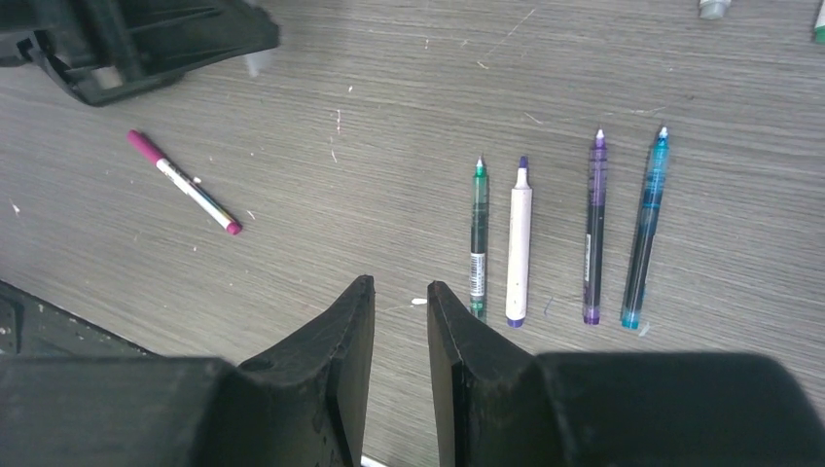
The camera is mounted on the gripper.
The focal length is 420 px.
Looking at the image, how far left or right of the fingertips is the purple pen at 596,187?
Right 11.6 centimetres
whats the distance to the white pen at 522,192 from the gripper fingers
14.6 centimetres
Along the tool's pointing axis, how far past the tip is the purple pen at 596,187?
10.1 centimetres
